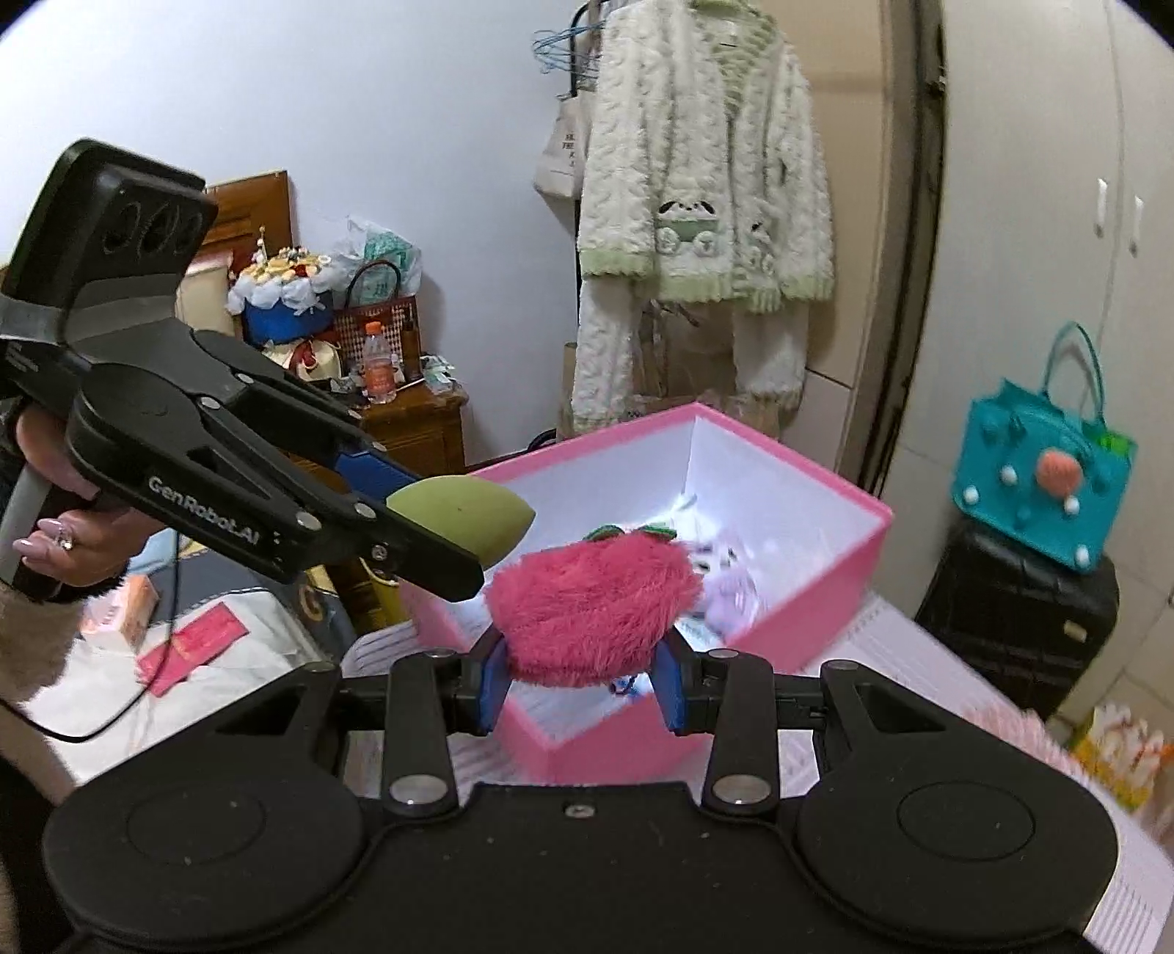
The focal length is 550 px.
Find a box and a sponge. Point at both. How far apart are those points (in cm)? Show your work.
Box: pixel (756, 488), depth ≈ 43.8 cm
Sponge: pixel (475, 514), depth ≈ 19.2 cm
Difference in the image plane ≈ 18.5 cm
Depth difference = 43.8 − 19.2 = 24.6 cm
Total distance = √(difference in the image plane² + depth difference²) = √(18.5² + 24.6²) = 30.8 cm
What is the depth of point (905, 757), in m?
0.055
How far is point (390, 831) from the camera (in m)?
0.049
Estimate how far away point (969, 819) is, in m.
0.041
